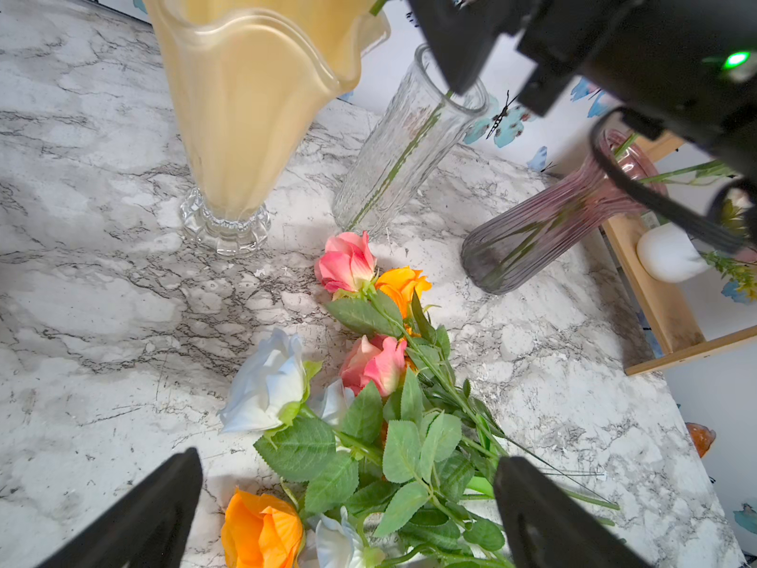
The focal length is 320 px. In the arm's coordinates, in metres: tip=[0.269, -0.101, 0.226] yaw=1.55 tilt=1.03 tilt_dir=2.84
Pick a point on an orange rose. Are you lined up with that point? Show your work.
Orange rose: at (262, 533)
Where the gripper would land, going straight down: (240, 472)
Gap right in the picture ≈ 0.013 m
Gap up in the picture ≈ -0.035 m
Picture right, in the arm's axes = (cos(yaw), sin(yaw)) = (cos(1.55), sin(1.55)) = (0.021, 1.000)
Picture up, in the arm's axes = (-sin(yaw), cos(yaw)) = (-1.000, 0.021)
Move = gap right × picture right + gap up × picture up = 0.013 × (0.021, 1.000) + (-0.035) × (-1.000, 0.021) = (0.035, 0.012) m
Target = tip + move = (0.269, -0.101) + (0.035, 0.012) = (0.304, -0.089) m
Distance to move = √(0.035² + 0.012²) = 0.037 m
Lined up (within 0.02 m)? 0.037 ≥ 0.02, so no
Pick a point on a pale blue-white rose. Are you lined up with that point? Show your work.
Pale blue-white rose: at (268, 383)
Where the gripper would land, going straight down: (240, 472)
Gap right in the picture ≈ -0.005 m, ignoring height (the point only appears right of the landing spot because of the viewpoint)
Gap up in the picture ≈ 0.047 m
Picture right, in the arm's axes = (cos(yaw), sin(yaw)) = (cos(1.55), sin(1.55)) = (0.021, 1.000)
Picture up, in the arm's axes = (-sin(yaw), cos(yaw)) = (-1.000, 0.021)
Move = gap right × picture right + gap up × picture up = -0.005 × (0.021, 1.000) + 0.047 × (-1.000, 0.021) = (-0.047, -0.004) m
Target = tip + move = (0.269, -0.101) + (-0.047, -0.004) = (0.222, -0.105) m
Distance to move = √((-0.047)² + (-0.004)²) = 0.047 m
Lined up (within 0.02 m)? 0.047 ≥ 0.02, so no
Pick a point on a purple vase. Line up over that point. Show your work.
Purple vase: at (511, 247)
Where the gripper would land, going straight down: (240, 472)
Gap right in the picture ≈ 0.286 m
Gap up in the picture ≈ 0.238 m
Picture right, in the arm's axes = (cos(yaw), sin(yaw)) = (cos(1.55), sin(1.55)) = (0.021, 1.000)
Picture up, in the arm's axes = (-sin(yaw), cos(yaw)) = (-1.000, 0.021)
Move = gap right × picture right + gap up × picture up = 0.286 × (0.021, 1.000) + 0.238 × (-1.000, 0.021) = (-0.232, 0.291) m
Target = tip + move = (0.269, -0.101) + (-0.232, 0.291) = (0.037, 0.190) m
Distance to move = √((-0.232)² + 0.291²) = 0.372 m
Lined up before the move (within 0.02 m)? 0.372 ≥ 0.02, so no
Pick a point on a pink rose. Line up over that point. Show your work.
Pink rose: at (375, 359)
Where the gripper would land, going straight down: (240, 472)
Gap right in the picture ≈ 0.087 m
Gap up in the picture ≈ 0.079 m
Picture right, in the arm's axes = (cos(yaw), sin(yaw)) = (cos(1.55), sin(1.55)) = (0.021, 1.000)
Picture up, in the arm's axes = (-sin(yaw), cos(yaw)) = (-1.000, 0.021)
Move = gap right × picture right + gap up × picture up = 0.087 × (0.021, 1.000) + 0.079 × (-1.000, 0.021) = (-0.077, 0.089) m
Target = tip + move = (0.269, -0.101) + (-0.077, 0.089) = (0.192, -0.012) m
Distance to move = √((-0.077)² + 0.089²) = 0.118 m
Lined up before the move (within 0.02 m)? 0.118 ≥ 0.02, so no
